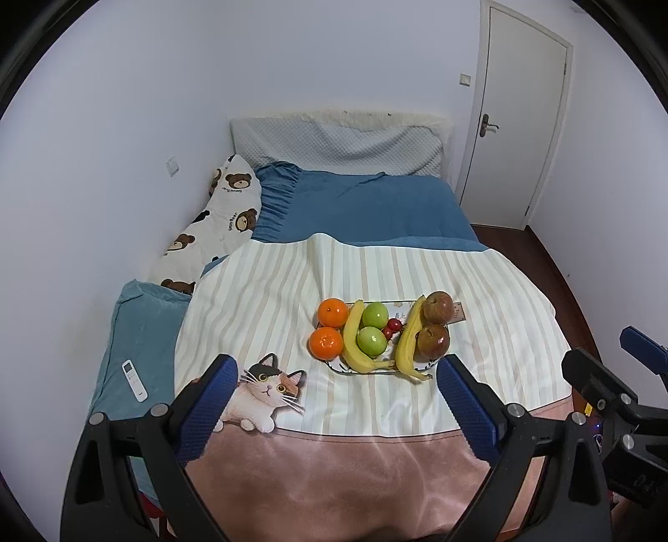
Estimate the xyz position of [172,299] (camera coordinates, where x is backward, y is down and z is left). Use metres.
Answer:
(-0.865, 0.061, 0.640)

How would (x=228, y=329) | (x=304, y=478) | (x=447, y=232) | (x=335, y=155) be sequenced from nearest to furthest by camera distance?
(x=304, y=478), (x=228, y=329), (x=447, y=232), (x=335, y=155)

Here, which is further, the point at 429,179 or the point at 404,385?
the point at 429,179

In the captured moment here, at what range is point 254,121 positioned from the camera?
4.924ft

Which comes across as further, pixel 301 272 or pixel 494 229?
pixel 494 229

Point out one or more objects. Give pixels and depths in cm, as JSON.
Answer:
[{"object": "white door", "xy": [518, 116], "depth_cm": 131.0}, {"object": "bear-print pillow", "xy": [217, 224], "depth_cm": 125.4}, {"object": "patterned plate", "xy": [342, 369], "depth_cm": 47.4}, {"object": "white remote", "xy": [134, 380], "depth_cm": 63.6}]

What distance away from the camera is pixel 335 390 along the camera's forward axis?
44.4 centimetres

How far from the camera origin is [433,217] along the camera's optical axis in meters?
1.279

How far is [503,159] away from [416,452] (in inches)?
88.75

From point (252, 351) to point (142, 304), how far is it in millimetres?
646

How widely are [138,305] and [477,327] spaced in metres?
1.125

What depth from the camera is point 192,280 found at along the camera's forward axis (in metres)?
0.971

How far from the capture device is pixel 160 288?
2.852ft

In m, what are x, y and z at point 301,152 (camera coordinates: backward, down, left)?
(-1.631, -0.940, 0.225)

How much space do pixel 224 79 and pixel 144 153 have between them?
0.949 metres

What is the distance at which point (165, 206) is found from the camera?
3.386ft

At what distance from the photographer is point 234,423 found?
1.284 ft

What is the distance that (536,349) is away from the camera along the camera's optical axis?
0.451 m
